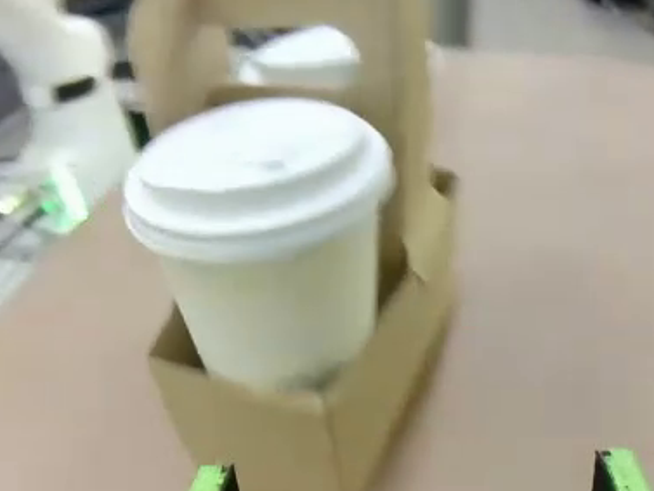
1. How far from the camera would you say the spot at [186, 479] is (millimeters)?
300 mm, roughly.
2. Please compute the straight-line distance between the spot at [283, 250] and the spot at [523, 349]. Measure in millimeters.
Straight line: 211 mm.
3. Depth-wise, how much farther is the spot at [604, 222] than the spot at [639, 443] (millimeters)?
It's 159 mm deeper.
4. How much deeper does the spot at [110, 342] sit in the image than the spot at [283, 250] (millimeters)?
205 mm behind.
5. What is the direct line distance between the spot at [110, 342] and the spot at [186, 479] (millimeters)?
They're about 127 mm apart.
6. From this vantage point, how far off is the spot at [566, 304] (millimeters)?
It's 373 mm away.
